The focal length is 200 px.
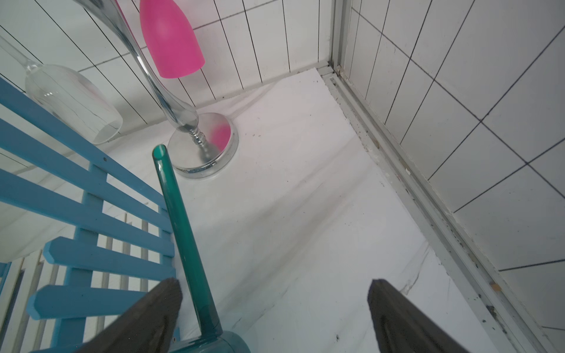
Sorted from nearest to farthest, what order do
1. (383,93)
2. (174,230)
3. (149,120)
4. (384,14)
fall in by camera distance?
(174,230)
(384,14)
(383,93)
(149,120)

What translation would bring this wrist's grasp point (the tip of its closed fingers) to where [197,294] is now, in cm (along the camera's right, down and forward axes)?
(-8.1, 6.3, 10.8)

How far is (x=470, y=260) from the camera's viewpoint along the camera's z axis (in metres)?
0.266

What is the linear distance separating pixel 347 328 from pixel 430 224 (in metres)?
0.189

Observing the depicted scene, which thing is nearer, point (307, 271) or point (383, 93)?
point (307, 271)

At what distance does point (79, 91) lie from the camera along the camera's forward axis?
0.283 meters

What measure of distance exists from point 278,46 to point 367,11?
193mm

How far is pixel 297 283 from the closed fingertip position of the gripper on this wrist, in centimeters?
19.3

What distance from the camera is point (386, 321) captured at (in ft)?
0.272

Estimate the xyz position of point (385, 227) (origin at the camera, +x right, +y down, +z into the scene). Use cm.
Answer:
(15.6, 6.8, 28.1)

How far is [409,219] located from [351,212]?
78 mm

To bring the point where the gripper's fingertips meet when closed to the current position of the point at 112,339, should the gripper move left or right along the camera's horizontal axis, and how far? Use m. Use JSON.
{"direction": "left", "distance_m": 0.049}

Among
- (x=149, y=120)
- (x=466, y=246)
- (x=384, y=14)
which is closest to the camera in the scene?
(x=466, y=246)

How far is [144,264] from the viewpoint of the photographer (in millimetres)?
254

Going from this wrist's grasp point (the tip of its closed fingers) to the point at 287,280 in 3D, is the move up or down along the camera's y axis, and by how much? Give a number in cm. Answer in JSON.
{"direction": "down", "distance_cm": 8.2}

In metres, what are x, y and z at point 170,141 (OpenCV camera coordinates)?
(-0.222, -0.070, 0.419)

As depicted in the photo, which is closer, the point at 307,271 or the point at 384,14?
the point at 307,271

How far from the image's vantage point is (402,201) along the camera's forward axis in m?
0.307

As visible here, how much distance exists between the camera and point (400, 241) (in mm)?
269

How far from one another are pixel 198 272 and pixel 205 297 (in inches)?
1.05

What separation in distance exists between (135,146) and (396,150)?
22.43 inches

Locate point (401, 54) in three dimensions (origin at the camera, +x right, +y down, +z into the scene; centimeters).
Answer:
(20.5, -18.5, 32.1)

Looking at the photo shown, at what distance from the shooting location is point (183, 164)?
0.382 m

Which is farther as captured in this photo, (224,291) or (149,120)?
(149,120)

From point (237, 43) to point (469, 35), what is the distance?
398 millimetres

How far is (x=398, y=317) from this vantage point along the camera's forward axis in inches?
2.95

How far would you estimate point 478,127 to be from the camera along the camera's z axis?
238 millimetres
